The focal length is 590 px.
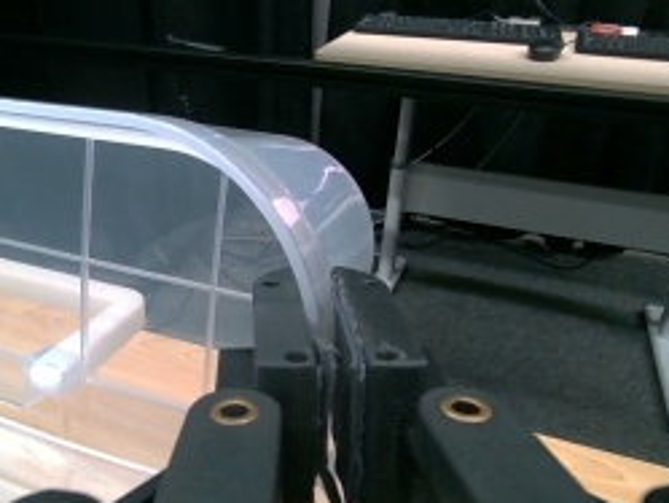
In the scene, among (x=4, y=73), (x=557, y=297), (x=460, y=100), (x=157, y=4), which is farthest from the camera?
(x=557, y=297)

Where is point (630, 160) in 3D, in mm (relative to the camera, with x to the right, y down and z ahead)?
(880, -272, 1874)

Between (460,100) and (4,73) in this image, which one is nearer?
(460,100)

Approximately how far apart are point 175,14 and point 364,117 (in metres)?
0.716

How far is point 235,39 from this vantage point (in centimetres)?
195.1

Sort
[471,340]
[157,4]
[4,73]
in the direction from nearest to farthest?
[4,73]
[157,4]
[471,340]

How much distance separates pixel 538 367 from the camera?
1.545 m

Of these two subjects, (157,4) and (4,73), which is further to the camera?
(157,4)

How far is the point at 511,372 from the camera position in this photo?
59.67 inches

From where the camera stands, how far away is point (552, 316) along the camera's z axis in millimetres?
1746

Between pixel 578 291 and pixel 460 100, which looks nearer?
pixel 460 100

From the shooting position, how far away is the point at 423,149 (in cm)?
186.4

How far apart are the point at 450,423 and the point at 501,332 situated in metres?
1.664

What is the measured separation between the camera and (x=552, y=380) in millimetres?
1501

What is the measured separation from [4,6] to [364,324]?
1606 mm

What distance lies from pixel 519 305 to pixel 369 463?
178.6 cm

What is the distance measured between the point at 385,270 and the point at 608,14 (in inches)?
33.69

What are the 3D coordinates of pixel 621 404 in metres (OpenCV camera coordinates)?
(0.673, 0.364, 1.446)

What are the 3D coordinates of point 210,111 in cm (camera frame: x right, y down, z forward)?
(-37.6, -42.2, 175.3)

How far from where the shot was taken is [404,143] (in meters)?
1.611

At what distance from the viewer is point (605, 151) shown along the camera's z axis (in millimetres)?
1877

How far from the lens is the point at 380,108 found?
1.993 metres

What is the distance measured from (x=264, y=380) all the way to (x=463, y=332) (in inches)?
63.91
